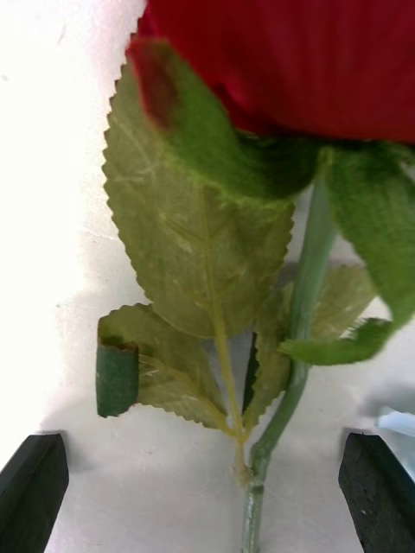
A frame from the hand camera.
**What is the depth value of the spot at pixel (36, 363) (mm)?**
94 mm.

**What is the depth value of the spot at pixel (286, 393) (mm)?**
97 mm.

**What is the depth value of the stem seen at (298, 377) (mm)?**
95 mm.

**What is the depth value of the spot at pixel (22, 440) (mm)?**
102 mm.

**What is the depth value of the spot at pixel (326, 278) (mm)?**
90 mm.

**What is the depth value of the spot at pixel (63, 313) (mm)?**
90 mm.

